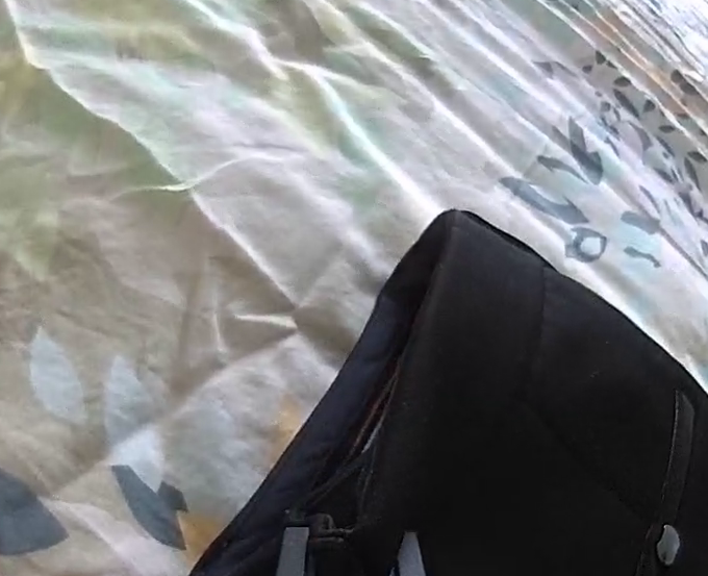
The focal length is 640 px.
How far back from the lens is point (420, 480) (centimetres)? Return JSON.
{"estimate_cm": 12.8}
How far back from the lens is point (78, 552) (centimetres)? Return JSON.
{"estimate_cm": 13.5}
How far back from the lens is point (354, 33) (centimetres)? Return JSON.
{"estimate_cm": 34.5}
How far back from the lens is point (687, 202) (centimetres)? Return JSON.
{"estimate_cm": 43.6}
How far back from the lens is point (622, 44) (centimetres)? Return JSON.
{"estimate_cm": 55.8}
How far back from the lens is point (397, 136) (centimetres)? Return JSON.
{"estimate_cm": 30.4}
